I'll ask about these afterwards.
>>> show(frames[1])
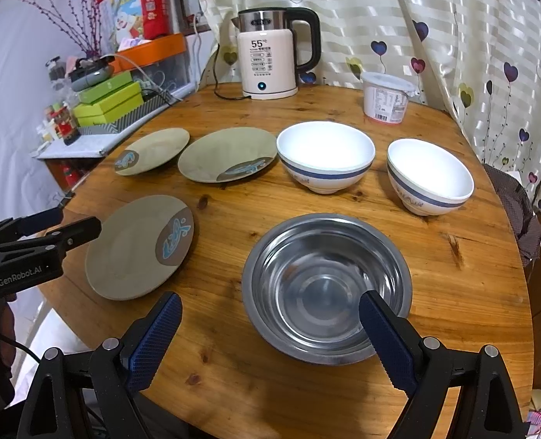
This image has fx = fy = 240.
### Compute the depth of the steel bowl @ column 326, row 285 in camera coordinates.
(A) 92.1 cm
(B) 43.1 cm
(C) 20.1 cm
C

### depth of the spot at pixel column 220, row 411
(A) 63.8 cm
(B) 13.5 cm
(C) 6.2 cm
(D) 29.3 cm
B

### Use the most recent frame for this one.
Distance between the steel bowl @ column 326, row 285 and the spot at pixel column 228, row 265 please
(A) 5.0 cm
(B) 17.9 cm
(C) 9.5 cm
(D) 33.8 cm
C

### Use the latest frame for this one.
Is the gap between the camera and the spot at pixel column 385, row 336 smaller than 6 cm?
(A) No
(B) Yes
A

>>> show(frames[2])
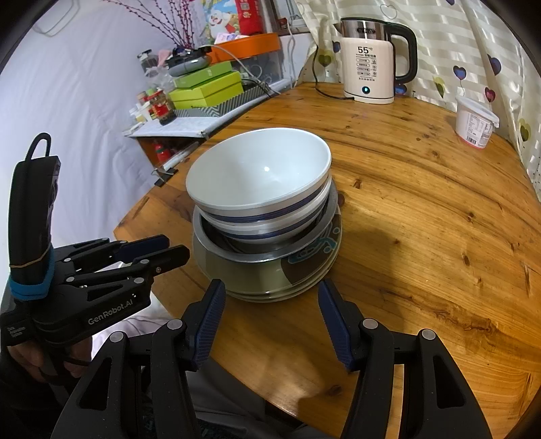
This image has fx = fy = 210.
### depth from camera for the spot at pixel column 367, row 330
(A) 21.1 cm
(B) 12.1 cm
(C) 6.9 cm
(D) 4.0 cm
C

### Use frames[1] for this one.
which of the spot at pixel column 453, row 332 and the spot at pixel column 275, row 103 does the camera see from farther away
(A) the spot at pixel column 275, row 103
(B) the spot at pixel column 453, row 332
A

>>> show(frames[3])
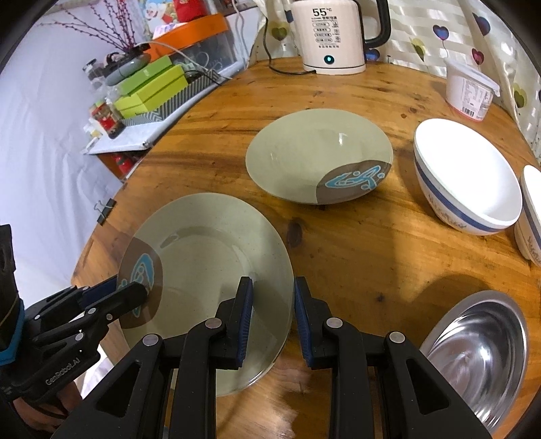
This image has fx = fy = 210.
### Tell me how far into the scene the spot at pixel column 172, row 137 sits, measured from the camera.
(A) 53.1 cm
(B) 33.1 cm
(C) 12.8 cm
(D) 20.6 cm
B

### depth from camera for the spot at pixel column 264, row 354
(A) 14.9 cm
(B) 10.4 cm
B

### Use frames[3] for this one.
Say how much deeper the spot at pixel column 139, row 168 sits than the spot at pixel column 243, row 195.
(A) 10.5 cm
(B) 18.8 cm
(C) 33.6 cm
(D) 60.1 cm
A

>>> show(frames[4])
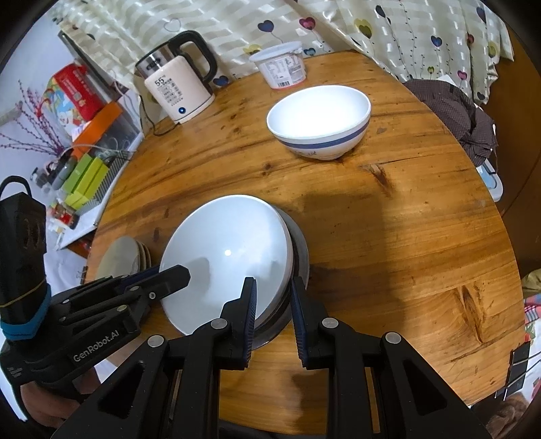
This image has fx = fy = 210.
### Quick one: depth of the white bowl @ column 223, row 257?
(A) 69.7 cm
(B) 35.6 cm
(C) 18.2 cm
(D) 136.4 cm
C

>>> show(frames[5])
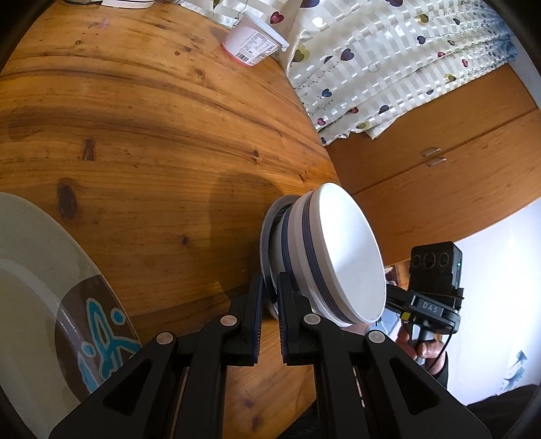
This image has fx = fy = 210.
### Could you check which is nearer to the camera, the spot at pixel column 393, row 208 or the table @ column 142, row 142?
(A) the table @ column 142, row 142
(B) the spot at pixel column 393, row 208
A

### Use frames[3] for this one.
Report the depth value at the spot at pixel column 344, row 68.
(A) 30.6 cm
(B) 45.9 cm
A

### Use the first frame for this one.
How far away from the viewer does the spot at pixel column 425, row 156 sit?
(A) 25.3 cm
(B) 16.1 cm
A

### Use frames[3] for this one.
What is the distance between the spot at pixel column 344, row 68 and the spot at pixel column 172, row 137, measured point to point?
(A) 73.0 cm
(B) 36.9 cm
B

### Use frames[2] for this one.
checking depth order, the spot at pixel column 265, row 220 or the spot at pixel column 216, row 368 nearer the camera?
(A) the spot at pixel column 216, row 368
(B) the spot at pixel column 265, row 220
B

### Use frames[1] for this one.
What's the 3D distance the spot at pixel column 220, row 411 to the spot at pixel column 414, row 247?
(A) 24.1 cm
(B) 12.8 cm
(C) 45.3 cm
A

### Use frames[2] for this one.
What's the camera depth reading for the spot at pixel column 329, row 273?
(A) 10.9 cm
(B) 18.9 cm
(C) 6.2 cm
B

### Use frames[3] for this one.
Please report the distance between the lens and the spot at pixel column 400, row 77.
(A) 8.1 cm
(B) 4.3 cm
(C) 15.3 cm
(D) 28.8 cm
D

